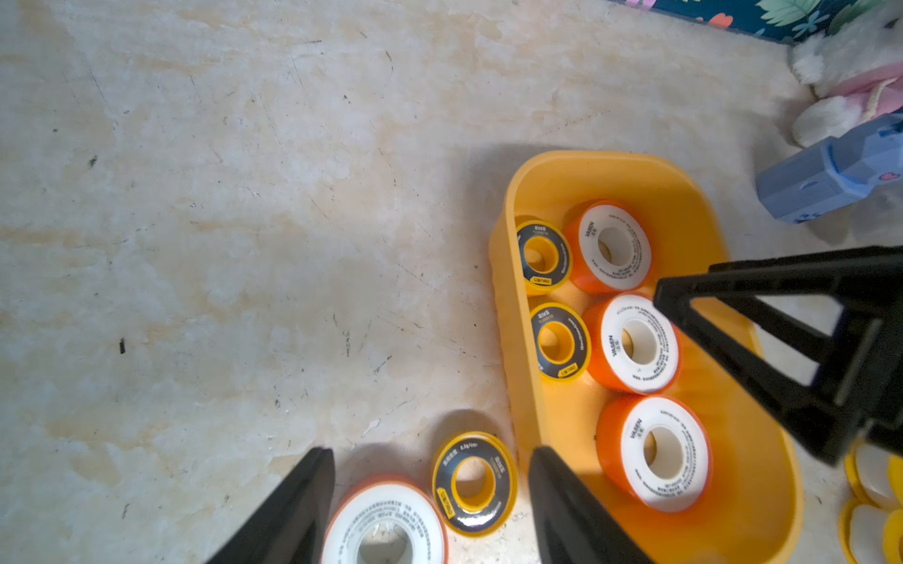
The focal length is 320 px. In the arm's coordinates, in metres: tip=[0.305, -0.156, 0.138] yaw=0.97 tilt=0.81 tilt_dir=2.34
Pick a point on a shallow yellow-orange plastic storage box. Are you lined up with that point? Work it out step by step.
Shallow yellow-orange plastic storage box: pixel (741, 525)
Where the gripper would land if lowered straight down: (402, 423)
Offset right in the picture ≈ 0.197 m
Offset up in the picture ≈ -0.053 m
Picture right, in the arm's axes = (cos(yaw), sin(yaw)) = (cos(0.97), sin(0.97)) = (0.565, 0.825)
Picture up, in the arm's axes = (-sin(yaw), cos(yaw)) = (-0.825, 0.565)
Move = offset right · picture right + offset up · picture up = 0.197 · (0.565, 0.825) + (-0.053) · (-0.825, 0.565) = (0.155, 0.133) m
New position = tip + move = (0.305, -0.156) + (0.155, 0.133) = (0.460, -0.023) m
Length of the move = √(0.155² + 0.133²) = 0.204 m
Lined up (within 0.02 m)? 0.204 ≥ 0.02, so no
